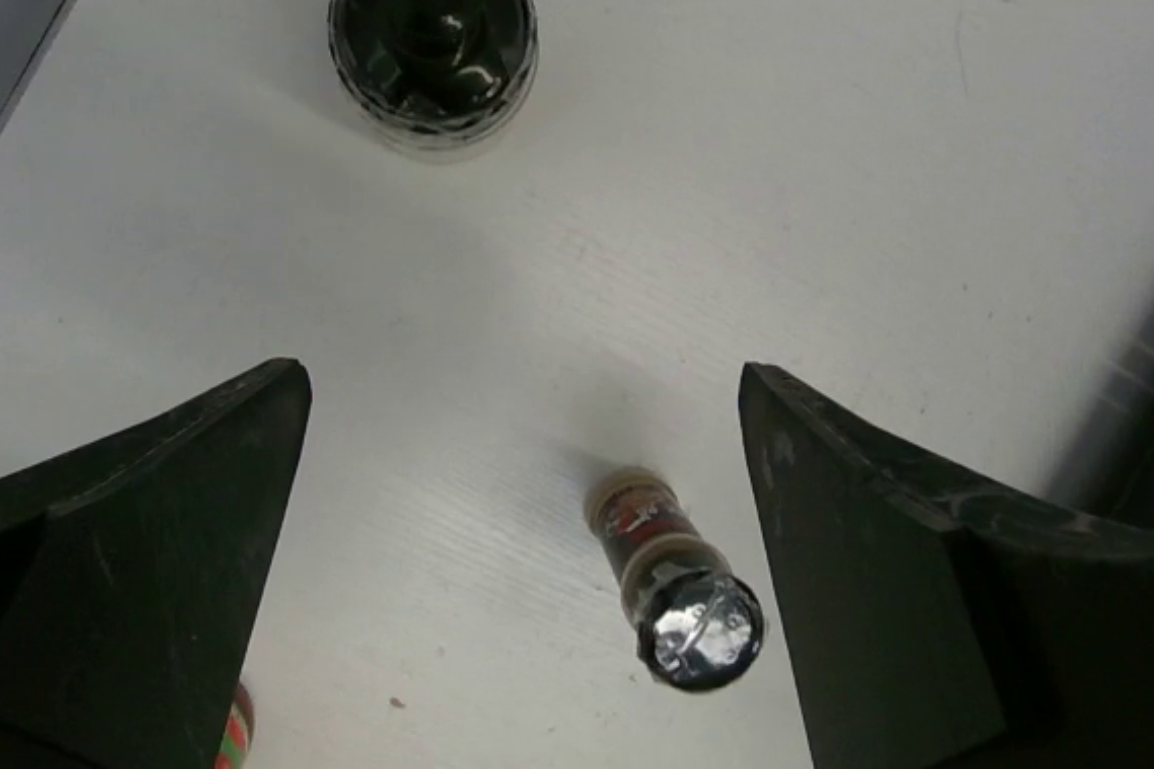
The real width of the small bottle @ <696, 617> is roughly 3.6 centimetres.
